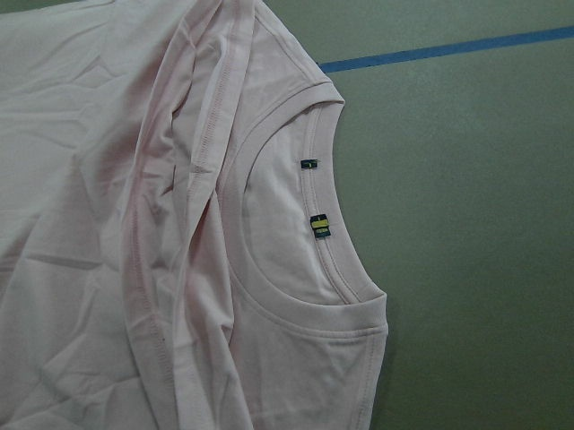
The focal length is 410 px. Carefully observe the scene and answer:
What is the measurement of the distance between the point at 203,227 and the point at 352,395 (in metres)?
0.152

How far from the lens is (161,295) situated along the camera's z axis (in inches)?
11.43

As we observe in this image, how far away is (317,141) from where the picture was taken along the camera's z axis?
318mm

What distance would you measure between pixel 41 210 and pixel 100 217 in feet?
0.172

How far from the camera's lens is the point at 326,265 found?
0.284 meters

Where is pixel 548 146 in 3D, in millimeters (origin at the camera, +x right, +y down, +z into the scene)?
(182, -47, 289)

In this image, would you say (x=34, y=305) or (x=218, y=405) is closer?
(x=218, y=405)

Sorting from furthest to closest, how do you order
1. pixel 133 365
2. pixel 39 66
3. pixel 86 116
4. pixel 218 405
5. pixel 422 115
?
pixel 39 66 → pixel 86 116 → pixel 422 115 → pixel 133 365 → pixel 218 405

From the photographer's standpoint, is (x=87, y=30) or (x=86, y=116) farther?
(x=87, y=30)

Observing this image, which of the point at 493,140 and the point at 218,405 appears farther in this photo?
the point at 493,140

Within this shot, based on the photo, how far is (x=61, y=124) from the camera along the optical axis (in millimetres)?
364

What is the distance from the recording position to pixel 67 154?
1.153ft

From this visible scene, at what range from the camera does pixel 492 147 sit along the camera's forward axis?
295 mm

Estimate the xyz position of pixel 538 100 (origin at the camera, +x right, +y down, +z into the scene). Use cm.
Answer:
(18.2, -8.2, 30.1)

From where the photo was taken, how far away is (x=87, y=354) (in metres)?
0.286

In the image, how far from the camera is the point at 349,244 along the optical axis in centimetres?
28.7

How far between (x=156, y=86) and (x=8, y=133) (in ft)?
0.485

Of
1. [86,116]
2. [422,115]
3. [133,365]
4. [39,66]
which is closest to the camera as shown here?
[133,365]

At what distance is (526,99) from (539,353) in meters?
0.178

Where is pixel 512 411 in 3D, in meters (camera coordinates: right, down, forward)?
(0.130, 0.115, 0.239)

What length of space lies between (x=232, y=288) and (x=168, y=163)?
115mm

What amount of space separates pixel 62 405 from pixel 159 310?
0.088 metres

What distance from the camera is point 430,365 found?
0.254 metres
